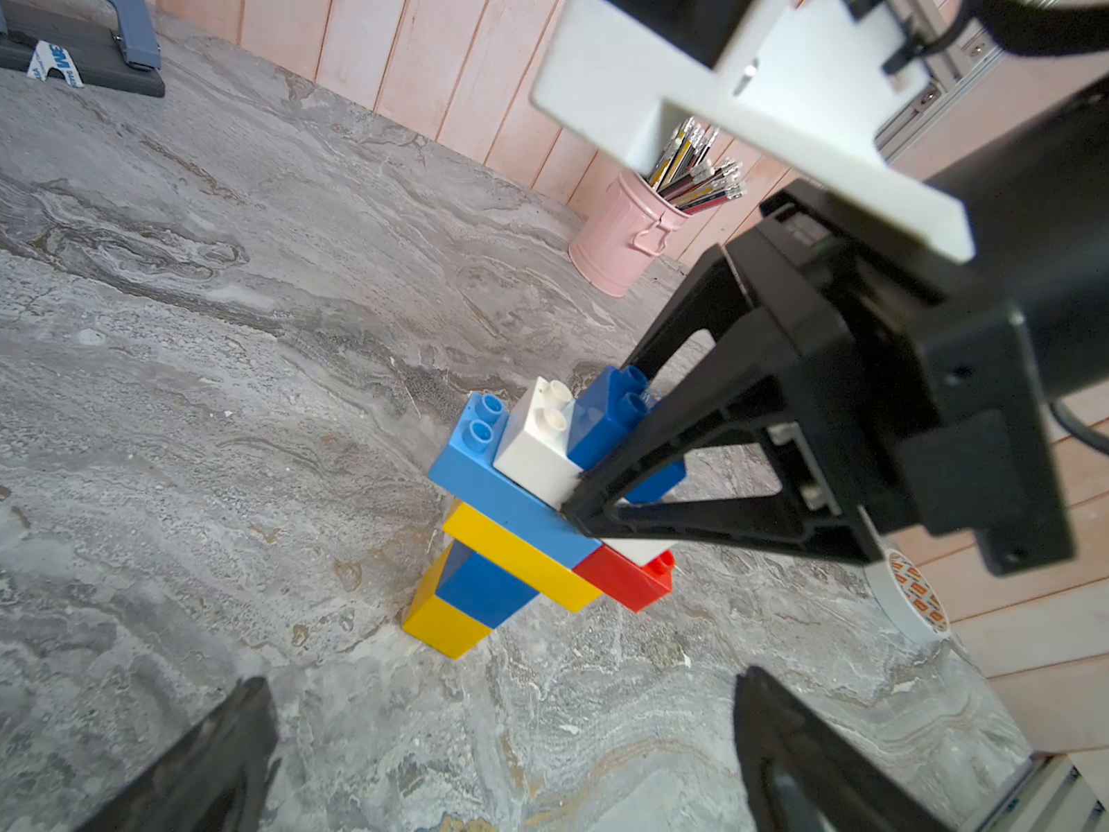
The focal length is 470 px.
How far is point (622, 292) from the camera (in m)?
0.548
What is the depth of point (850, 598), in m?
0.447
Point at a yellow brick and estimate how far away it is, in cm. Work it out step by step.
Position in the image: (528, 564)
Edge pixels: (449, 514), (590, 602)
Apparent span = √((590 − 449)² + (602 − 514)²) = 166 px
Actual span ≈ 5.8 cm
Depth = focal length × actual span ÷ apparent span = 470 × 5.8 ÷ 166 = 16.4 cm
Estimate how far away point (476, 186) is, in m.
0.527
